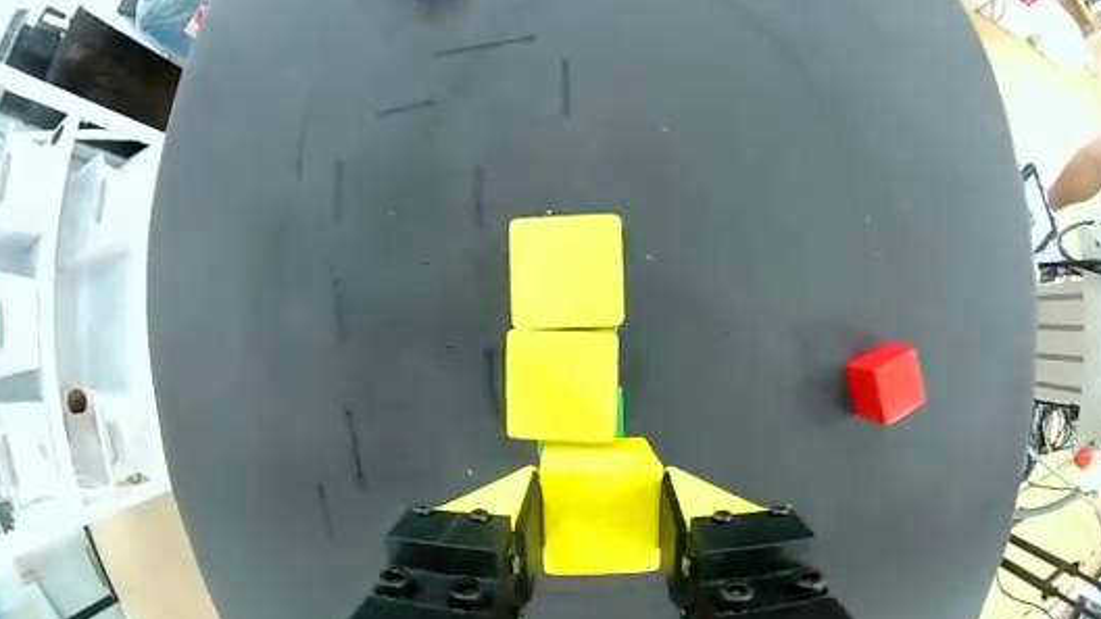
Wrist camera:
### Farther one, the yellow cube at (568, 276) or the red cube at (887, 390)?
the red cube

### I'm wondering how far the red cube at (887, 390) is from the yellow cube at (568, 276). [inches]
6.4 inches

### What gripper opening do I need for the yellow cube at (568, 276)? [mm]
30 millimeters

